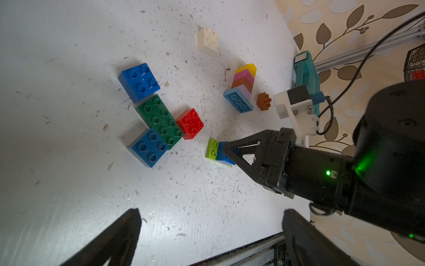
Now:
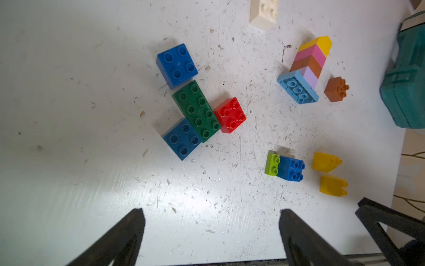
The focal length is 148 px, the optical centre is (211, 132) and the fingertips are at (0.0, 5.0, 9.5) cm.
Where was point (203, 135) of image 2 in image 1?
[169, 142]
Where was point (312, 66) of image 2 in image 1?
[246, 84]
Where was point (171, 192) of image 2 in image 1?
[140, 202]
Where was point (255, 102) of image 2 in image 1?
[208, 112]
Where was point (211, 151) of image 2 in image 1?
[176, 157]
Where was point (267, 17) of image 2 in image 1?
[210, 46]
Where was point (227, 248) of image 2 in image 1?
[198, 247]
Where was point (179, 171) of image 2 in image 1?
[147, 180]
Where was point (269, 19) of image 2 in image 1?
[213, 48]
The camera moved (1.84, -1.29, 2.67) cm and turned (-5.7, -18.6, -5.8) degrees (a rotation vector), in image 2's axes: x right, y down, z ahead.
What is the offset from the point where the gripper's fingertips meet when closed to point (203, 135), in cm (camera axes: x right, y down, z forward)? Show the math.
Same point in image 1: (169, 142)
Lens distortion: small
With the camera's turn undone = (169, 142) rotated by (5.7, 18.6, 5.8) degrees = (218, 125)
Parallax in x = 218 - 203 = 15 px
Pixels from centre = 218 - 211 = 7 px
Depth = (focal length × move right - pixels from centre × move ahead) / parallax = (148 × 1.84 - 7 × 2.67) / 15 = (272.32 - 18.69) / 15 = 253.63 / 15 = 16.9 cm
Right of the camera = (x - centre x) × depth / focal length = (203 - 211) × 16.9 / 148 = -0.9 cm
Down from the camera = (y - centre y) × depth / focal length = (135 - 132) × 16.9 / 148 = 0.3 cm
From the fingertips = (right, down, depth) - fingertips = (-0.9, 0.3, 16.9) - (0.0, 5.0, 9.5) = (-0.9, -4.7, 7.4) cm
If I closed now, would that point be between the fingertips? no
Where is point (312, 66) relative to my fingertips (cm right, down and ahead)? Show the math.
Same point in image 1: (246, 84)
Lens distortion: small
With the camera's turn undone = (246, 84) rotated by (5.7, 18.6, 5.8) degrees = (313, 65)
Parallax in x = 313 - 312 = 1 px, too small to triangulate
Depth by eye ≈ 22.1 cm
Right of the camera ≈ 15.1 cm
Down from the camera ≈ -9.3 cm
From the fingertips = (right, down, depth) - fingertips = (15.1, -9.3, 22.1) - (0.0, 5.0, 9.5) = (15.1, -14.3, 12.6) cm
If I closed now, would that point be between the fingertips? no
